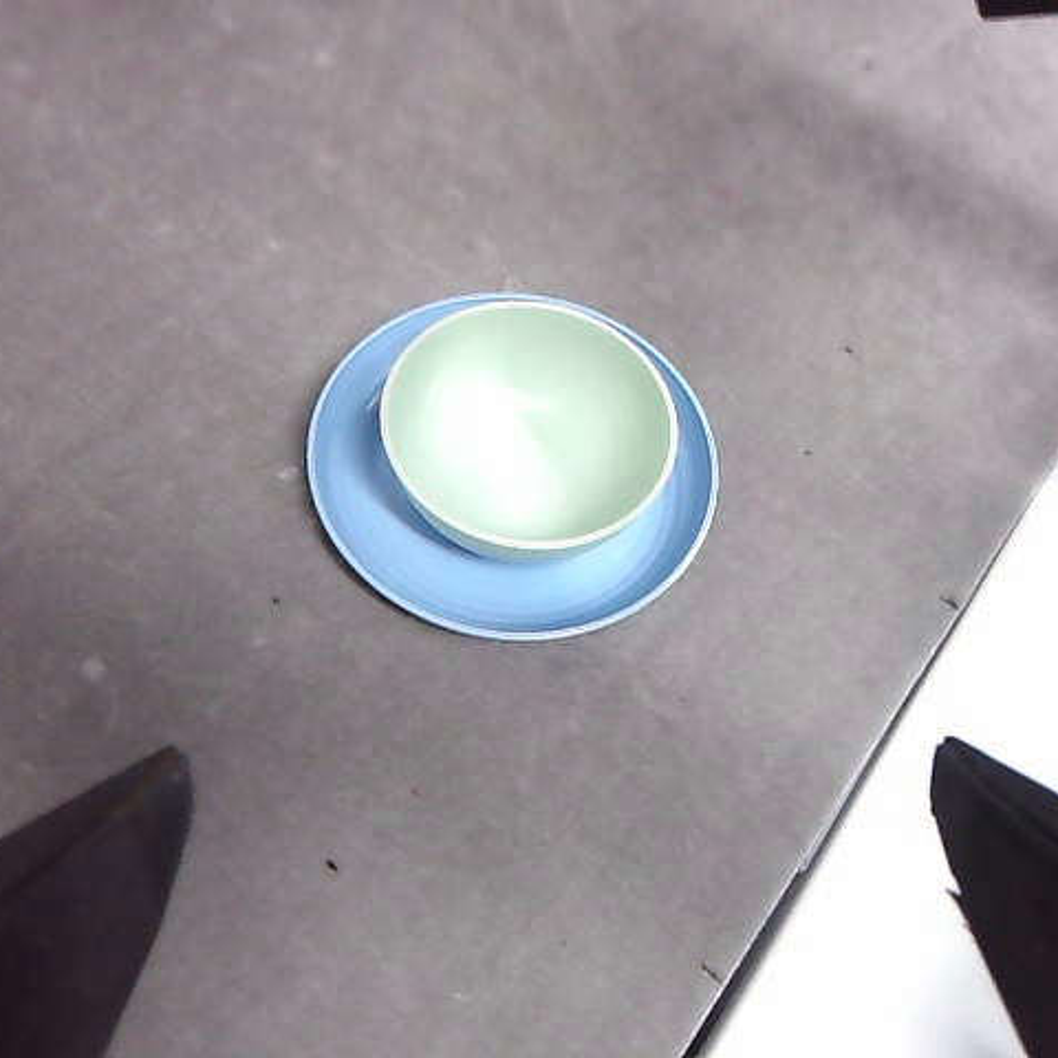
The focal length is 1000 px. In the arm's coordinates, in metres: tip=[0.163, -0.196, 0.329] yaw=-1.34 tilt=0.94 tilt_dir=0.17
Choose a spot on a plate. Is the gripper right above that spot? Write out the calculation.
Plate: pixel (508, 591)
Spot straight below the gripper: (503, 1056)
Gap right in the image ≈ -0.004 m
Gap up in the image ≈ 0.191 m
Image right, in the arm's axes = (cos(yaw), sin(yaw)) = (cos(-1.34), sin(-1.34)) = (0.229, -0.973)
Image up, in the arm's axes = (-sin(yaw), cos(yaw)) = (0.973, 0.229)
Move = gap right × image right + gap up × image up = -0.004 × (0.229, -0.973) + 0.191 × (0.973, 0.229) = (0.185, 0.048) m
Goal = tip + move = (0.163, -0.196) + (0.185, 0.048) = (0.348, -0.148) m
Distance to move = √(0.185² + 0.048²) = 0.191 m
Lined up (within 0.02 m)? 0.191 ≥ 0.02, so no
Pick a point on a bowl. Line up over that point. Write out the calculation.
Bowl: pixel (530, 426)
Spot straight below the gripper: (503, 1056)
Gap right in the image ≈ 0.005 m
Gap up in the image ≈ 0.284 m
Image right, in the arm's axes = (cos(yaw), sin(yaw)) = (cos(-1.34), sin(-1.34)) = (0.229, -0.973)
Image up, in the arm's axes = (-sin(yaw), cos(yaw)) = (0.973, 0.229)
Move = gap right × image right + gap up × image up = 0.005 × (0.229, -0.973) + 0.284 × (0.973, 0.229) = (0.277, 0.060) m
Goal = tip + move = (0.163, -0.196) + (0.277, 0.060) = (0.440, -0.136) m
Distance to move = √(0.277² + 0.060²) = 0.283 m
Already lined up (within 0.02 m)? 0.283 ≥ 0.02, so no
